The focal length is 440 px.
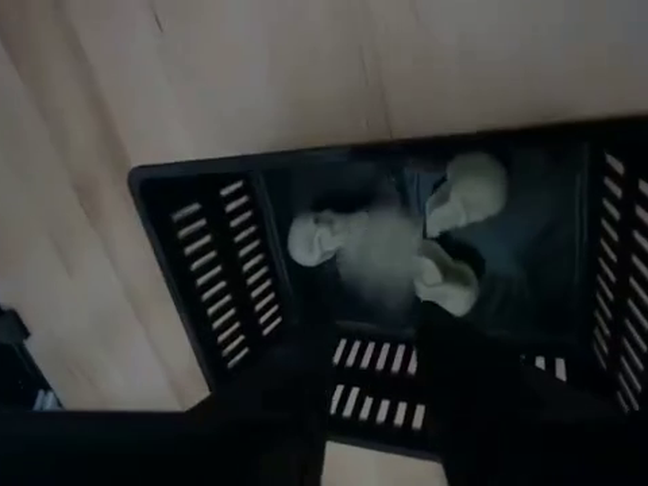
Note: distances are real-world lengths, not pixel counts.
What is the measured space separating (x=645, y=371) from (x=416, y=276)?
0.074 metres

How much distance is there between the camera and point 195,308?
0.567 feet

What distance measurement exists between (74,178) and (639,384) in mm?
258

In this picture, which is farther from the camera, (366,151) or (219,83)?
(219,83)

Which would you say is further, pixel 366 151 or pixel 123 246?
pixel 123 246

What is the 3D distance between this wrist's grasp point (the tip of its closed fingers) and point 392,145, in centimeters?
4.5

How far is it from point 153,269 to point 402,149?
0.178 meters

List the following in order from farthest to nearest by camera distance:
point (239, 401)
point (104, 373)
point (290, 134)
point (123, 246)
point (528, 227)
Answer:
point (104, 373) > point (123, 246) > point (290, 134) > point (528, 227) > point (239, 401)

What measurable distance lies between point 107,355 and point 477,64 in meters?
0.289

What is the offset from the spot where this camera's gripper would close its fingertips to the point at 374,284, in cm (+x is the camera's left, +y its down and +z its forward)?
(-1.0, -0.2, 7.9)

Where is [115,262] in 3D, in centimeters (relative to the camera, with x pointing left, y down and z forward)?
(11.9, 1.1, 25.5)

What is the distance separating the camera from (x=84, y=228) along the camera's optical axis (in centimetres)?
25.2

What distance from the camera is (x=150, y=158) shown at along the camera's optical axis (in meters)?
0.209

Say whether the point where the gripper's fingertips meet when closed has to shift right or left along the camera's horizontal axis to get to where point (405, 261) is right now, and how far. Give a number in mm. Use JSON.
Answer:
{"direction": "right", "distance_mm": 21}

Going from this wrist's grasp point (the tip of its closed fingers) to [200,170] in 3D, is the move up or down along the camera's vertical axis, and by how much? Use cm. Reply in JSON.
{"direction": "up", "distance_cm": 4.1}

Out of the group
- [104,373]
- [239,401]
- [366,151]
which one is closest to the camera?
[239,401]

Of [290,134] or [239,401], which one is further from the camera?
[290,134]

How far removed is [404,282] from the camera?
181mm

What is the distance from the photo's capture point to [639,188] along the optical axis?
106mm

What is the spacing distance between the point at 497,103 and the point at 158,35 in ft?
0.440

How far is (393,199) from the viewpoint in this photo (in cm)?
16.8

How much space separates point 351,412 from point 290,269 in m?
0.067

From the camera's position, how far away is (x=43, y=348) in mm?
334

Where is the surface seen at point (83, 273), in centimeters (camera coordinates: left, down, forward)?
(14.8, 1.9, 27.2)

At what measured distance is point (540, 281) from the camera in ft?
0.515

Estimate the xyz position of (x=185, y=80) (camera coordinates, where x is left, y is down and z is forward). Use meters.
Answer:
(0.057, -0.067, 0.183)

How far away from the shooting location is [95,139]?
0.716 feet
